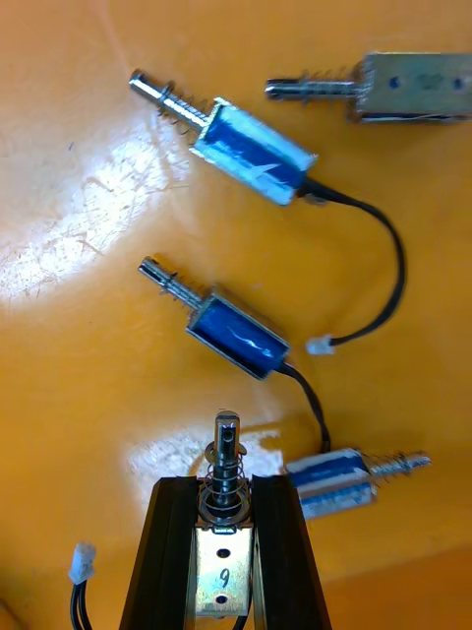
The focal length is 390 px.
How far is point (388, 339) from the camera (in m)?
0.132
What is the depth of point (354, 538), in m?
0.162
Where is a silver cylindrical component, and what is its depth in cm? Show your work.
Location: (162, 96)
Edge pixels: (134, 73), (206, 125)
Span in pixels = √((206 - 134)² + (125 - 73)²) = 89 px
Physical span ≈ 2.3 cm
Distance = focal length · physical span / span in pixels = 390 · 2.3 / 89 = 10.1 cm
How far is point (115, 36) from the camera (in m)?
0.105
